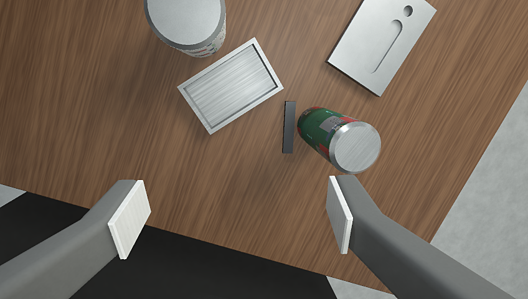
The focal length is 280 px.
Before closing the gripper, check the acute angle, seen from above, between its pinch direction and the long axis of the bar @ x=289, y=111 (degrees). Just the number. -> 87
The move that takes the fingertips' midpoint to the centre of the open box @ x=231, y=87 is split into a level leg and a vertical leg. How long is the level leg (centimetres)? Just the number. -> 2.8
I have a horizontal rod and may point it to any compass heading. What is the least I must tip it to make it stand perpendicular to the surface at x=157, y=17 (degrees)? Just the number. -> 90
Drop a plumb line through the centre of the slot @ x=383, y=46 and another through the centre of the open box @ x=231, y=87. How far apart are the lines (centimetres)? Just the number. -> 20.7
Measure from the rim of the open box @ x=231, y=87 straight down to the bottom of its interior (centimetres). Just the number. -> 1.9
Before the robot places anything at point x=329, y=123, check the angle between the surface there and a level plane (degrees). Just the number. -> 90
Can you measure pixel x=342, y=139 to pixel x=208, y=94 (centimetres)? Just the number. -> 18.5
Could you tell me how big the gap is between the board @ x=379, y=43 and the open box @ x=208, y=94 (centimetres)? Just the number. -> 6.8
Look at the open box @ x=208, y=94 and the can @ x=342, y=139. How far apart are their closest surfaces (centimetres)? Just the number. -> 4.6
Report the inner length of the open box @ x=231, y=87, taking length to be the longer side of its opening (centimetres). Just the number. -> 10.0
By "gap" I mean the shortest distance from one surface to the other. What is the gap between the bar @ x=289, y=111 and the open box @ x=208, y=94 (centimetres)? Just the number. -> 1.9
